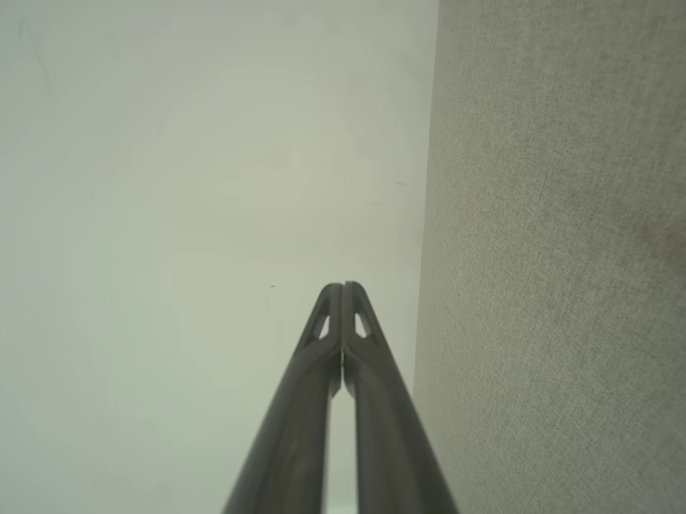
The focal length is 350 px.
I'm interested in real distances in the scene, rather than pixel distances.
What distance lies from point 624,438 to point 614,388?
2.2 cm

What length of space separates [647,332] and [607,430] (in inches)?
2.20

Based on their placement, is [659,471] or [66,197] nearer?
[659,471]

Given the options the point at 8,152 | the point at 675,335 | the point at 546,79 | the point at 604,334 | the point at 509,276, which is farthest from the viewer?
the point at 8,152

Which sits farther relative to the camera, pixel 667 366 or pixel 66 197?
pixel 66 197

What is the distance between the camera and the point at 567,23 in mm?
176

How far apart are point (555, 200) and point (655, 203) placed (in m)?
0.058

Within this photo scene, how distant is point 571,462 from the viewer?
0.178 meters

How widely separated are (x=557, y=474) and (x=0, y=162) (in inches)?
25.11

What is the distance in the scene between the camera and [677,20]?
0.121 m

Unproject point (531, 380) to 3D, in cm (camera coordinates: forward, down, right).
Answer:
(21.3, 7.8, 12.0)

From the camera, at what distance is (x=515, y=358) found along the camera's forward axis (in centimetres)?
23.1

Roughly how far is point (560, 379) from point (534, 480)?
8.2cm

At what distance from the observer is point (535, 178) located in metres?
0.205

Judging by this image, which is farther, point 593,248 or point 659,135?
point 593,248

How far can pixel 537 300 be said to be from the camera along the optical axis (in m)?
0.206

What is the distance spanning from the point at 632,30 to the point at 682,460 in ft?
0.565

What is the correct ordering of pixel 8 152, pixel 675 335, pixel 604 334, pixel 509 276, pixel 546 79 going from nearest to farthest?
pixel 675 335
pixel 604 334
pixel 546 79
pixel 509 276
pixel 8 152

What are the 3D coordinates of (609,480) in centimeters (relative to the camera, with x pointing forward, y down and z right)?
(15.3, 10.8, 12.9)

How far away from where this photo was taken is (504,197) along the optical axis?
0.793ft

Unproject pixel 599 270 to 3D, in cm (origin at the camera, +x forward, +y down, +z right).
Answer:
(15.8, 0.6, 12.0)

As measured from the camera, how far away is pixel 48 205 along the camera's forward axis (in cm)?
44.6

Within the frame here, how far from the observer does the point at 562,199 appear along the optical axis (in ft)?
0.600
